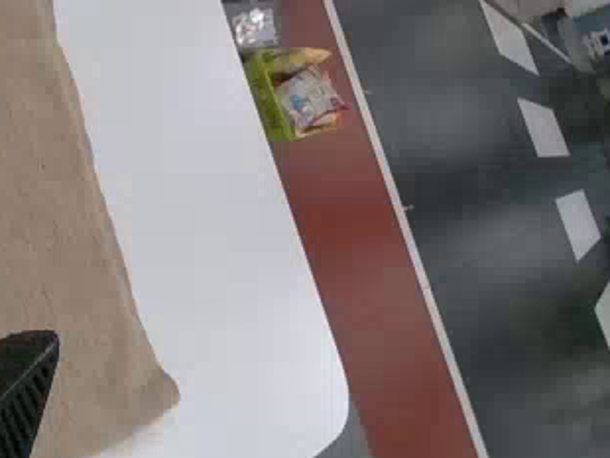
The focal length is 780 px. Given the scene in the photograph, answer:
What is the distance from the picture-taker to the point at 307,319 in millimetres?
538

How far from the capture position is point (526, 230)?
5.052 metres

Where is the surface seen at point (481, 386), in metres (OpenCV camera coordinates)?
(0.750, 0.663, 3.337)

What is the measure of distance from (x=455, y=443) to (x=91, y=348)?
2718 millimetres

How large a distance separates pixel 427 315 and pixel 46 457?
9.287 ft

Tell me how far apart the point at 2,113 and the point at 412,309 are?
2.673m

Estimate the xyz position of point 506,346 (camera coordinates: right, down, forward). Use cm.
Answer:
(99.8, 57.9, 385.3)

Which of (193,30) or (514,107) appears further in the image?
(514,107)

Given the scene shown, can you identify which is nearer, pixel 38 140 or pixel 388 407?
pixel 38 140

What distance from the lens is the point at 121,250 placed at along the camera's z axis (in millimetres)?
398

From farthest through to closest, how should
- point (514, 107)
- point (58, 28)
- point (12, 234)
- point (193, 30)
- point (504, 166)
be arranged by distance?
point (514, 107) > point (504, 166) > point (193, 30) > point (58, 28) > point (12, 234)

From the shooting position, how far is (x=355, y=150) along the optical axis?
296.3cm

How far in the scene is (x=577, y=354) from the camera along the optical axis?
17.003 ft

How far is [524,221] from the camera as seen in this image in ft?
16.760

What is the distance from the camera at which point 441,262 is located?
3399 mm

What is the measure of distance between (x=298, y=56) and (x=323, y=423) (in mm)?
1690

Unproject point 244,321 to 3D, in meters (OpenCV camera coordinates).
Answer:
(-0.035, 0.054, 0.475)

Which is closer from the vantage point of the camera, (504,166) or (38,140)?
(38,140)

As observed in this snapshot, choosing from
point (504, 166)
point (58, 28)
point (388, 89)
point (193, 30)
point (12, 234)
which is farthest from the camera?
point (504, 166)

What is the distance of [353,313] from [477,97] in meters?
3.071

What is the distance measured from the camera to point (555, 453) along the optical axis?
400.0 centimetres

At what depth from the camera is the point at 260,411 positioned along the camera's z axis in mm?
462

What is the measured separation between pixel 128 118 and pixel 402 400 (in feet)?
7.537
